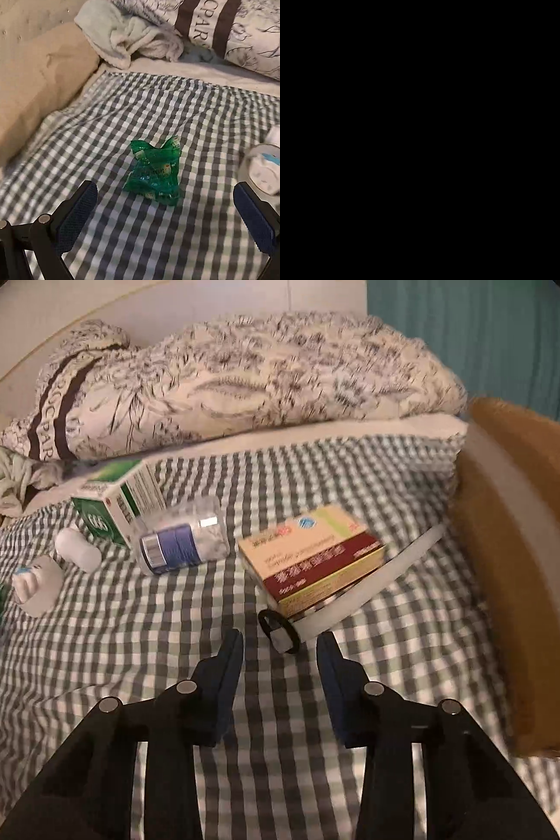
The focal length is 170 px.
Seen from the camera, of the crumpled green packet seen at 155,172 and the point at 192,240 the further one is the crumpled green packet seen at 155,172.
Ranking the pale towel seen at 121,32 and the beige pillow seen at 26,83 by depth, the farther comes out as the pale towel.
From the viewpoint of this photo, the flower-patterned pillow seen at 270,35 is 25.1 cm away.
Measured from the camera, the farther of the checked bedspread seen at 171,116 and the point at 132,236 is the checked bedspread seen at 171,116.
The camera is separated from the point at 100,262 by 14.3 cm.
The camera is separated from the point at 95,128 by 27.4 cm.
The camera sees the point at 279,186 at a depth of 13.8 cm.
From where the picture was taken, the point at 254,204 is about 7.0 cm away.
